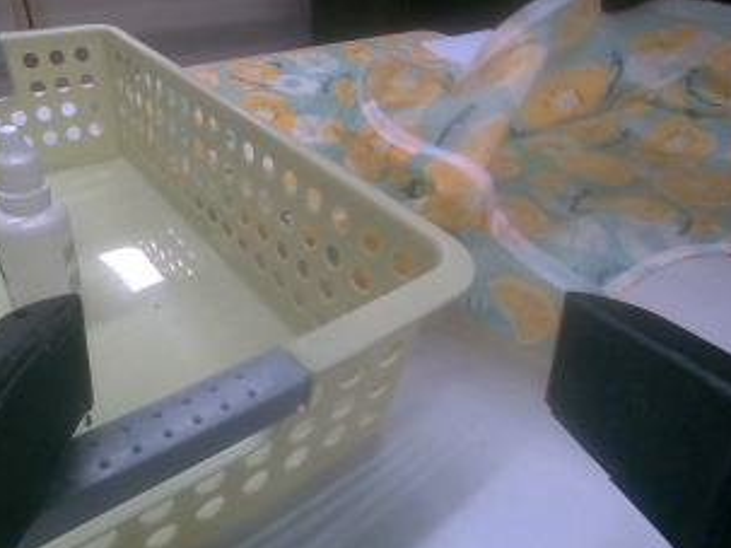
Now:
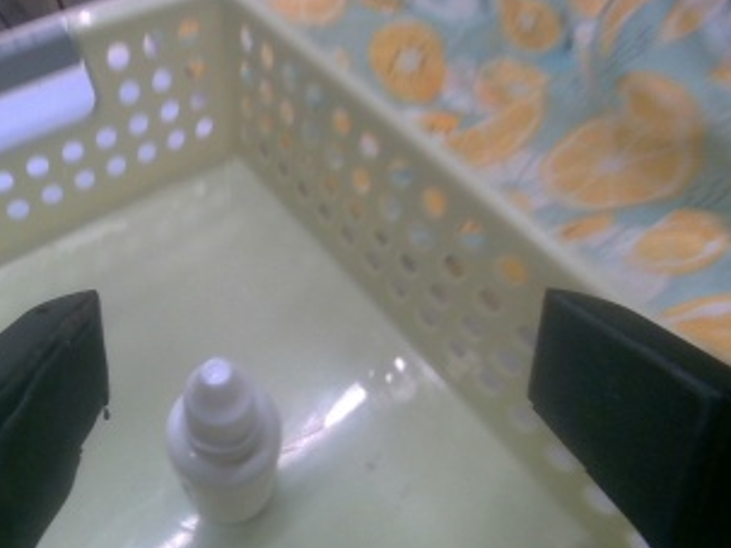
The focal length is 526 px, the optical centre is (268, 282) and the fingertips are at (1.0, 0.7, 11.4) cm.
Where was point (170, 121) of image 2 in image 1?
[68, 117]
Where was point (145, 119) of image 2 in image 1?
[50, 111]
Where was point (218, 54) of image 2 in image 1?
[105, 75]
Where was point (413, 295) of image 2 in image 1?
[226, 220]
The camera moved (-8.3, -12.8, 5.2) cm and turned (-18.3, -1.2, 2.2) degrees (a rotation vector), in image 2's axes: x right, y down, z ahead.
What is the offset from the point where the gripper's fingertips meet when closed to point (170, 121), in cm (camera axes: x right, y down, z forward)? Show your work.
Same point in image 1: (68, 117)
Lens distortion: small
Without the rotation = (68, 117) rotated by (18.3, 1.2, -2.2) degrees = (37, -84)
Disparity in y = -84 - 121 = -205 px
Pixels from centre = -84 - 282 = -366 px
Depth = (focal length * move down - pixels from centre * move ahead) / disparity = (526 * (-12.8) - (-366) * 5.2) / (-205) = (-6732.8 - (-1903.2)) / (-205) = -4829.6 / (-205) = 23.6 cm
Right of the camera = (x - centre x) * depth / focal length = (170 - 268) * 23.6 / 526 = -4.4 cm
Down from the camera = (y - centre y) * depth / focal length = (121 - 282) * 23.6 / 526 = -7.2 cm
Offset = (right, down, depth) - fingertips = (-4.4, -7.2, 23.6) - (1.0, 0.7, 11.4) = (-5.4, -7.9, 12.2) cm
If I closed now, would that point be between the fingertips? no
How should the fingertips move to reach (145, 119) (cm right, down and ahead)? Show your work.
Same point in image 1: (50, 111)
Lens distortion: small
Without the rotation = (50, 111) rotated by (18.3, 1.2, -2.2) degrees = (15, -91)
Disparity in y = -91 - 119 = -210 px
Pixels from centre = -91 - 282 = -373 px
Depth = (focal length * move down - pixels from centre * move ahead) / disparity = (526 * (-12.8) - (-373) * 5.2) / (-210) = (-6732.8 - (-1939.6)) / (-210) = -4793.2 / (-210) = 22.8 cm
Right of the camera = (x - centre x) * depth / focal length = (145 - 268) * 22.8 / 526 = -5.3 cm
Down from the camera = (y - centre y) * depth / focal length = (119 - 282) * 22.8 / 526 = -7.1 cm
Offset = (right, down, depth) - fingertips = (-5.3, -7.1, 22.8) - (1.0, 0.7, 11.4) = (-6.3, -7.8, 11.4) cm
If I closed now, would that point be between the fingertips? no
